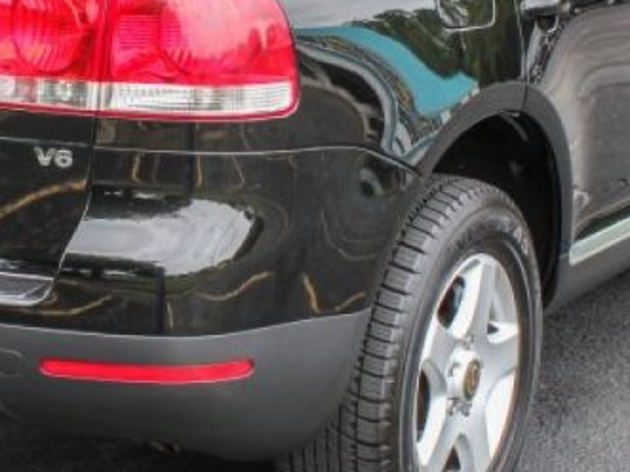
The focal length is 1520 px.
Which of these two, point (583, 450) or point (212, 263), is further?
point (583, 450)

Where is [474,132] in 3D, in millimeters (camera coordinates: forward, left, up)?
(3270, -340, 222)

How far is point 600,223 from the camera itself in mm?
3817

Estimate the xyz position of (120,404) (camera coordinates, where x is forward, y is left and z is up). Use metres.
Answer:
(2.56, 0.33, -0.28)

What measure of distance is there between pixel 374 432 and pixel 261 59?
29.8 inches

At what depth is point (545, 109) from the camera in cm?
333

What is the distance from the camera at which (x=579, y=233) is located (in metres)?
3.69

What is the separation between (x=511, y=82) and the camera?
10.3ft

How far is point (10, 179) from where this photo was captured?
254 cm

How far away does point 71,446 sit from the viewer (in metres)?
3.68

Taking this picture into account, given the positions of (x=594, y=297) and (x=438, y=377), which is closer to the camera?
(x=438, y=377)

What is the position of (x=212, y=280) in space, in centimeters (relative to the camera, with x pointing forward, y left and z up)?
(251, 17, -7)

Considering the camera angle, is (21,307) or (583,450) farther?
(583,450)

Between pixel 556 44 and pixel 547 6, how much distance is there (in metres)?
0.09

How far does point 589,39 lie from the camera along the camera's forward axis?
352 centimetres

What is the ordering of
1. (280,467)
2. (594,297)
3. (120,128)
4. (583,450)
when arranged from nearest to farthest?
1. (120,128)
2. (280,467)
3. (583,450)
4. (594,297)

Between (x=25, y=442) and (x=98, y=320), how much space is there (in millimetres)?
1287

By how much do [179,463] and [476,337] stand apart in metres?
0.83

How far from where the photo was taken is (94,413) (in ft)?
8.47

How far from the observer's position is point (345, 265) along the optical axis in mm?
2696

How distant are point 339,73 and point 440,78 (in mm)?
311

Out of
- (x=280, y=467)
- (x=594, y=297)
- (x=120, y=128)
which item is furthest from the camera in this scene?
(x=594, y=297)

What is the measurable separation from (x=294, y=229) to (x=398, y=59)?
1.38 ft
